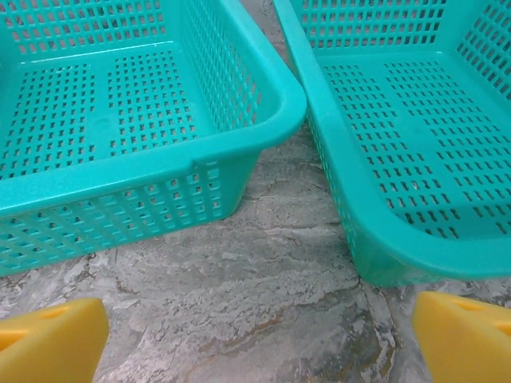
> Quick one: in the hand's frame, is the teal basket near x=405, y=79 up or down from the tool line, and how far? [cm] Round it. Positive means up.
4
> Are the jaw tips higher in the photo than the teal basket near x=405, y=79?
no
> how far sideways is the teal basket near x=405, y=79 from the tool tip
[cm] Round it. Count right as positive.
17
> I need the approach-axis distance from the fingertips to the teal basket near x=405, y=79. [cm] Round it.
30
